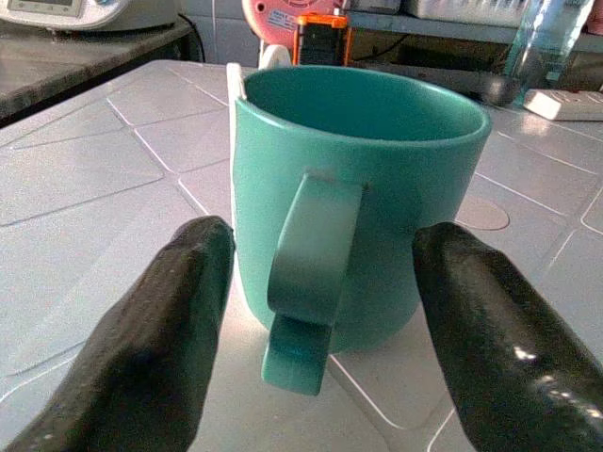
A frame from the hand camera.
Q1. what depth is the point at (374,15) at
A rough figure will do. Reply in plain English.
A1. From the look of it, the point at (374,15) is 52 cm from the camera.

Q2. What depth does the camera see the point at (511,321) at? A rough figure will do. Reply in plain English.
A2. From the viewpoint of this photo, the point at (511,321) is 6 cm away.

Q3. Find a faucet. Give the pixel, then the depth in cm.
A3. I can't answer that: there isn't a faucet in the photo.

